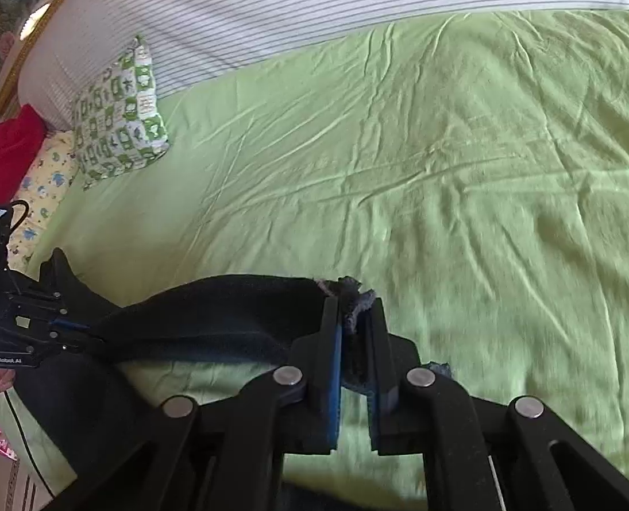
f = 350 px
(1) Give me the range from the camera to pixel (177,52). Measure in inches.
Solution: The depth is 20.1 in.
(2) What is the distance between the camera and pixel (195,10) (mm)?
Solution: About 440 mm.
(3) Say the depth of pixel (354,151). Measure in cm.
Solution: Estimated at 33.2 cm.
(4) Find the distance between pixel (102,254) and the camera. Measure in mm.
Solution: About 505 mm from the camera.
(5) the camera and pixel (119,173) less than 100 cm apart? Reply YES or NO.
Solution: YES
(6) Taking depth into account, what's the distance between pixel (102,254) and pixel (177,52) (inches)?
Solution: ~14.4 in
